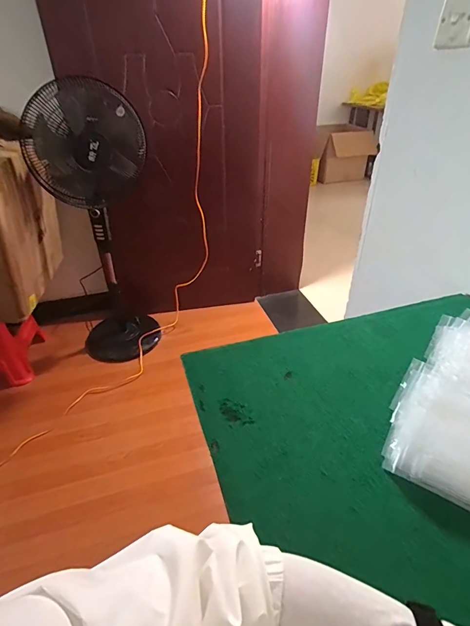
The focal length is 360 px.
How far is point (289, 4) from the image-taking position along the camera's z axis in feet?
4.291

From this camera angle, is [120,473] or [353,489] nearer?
[353,489]

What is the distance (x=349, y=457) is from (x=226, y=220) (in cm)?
144.7

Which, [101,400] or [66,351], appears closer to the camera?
[101,400]

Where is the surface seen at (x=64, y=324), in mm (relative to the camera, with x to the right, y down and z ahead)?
(-882, 62, 1860)

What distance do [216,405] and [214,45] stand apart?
1.341 m

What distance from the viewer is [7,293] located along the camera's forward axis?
1.277m

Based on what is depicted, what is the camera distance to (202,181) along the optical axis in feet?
5.209

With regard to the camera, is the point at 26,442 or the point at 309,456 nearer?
the point at 309,456

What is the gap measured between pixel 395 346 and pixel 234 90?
50.25 inches

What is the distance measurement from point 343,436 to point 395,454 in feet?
0.214

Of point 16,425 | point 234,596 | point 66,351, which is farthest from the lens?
point 66,351

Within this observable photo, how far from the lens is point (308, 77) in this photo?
148.3 centimetres

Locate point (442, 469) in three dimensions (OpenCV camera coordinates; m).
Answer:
(0.243, 0.184, 0.422)

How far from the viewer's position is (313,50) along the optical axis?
4.662 ft

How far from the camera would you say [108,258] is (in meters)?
1.557

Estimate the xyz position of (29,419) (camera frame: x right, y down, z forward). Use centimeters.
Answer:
(-79.2, 41.0, 138.8)

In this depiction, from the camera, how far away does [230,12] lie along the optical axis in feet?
4.199

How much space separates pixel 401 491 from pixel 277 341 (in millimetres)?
292

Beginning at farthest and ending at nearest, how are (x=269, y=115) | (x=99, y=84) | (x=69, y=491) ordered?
1. (x=269, y=115)
2. (x=69, y=491)
3. (x=99, y=84)

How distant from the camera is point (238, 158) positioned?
159.6 centimetres

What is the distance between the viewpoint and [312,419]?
1.655 feet

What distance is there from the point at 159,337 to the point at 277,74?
4.059ft
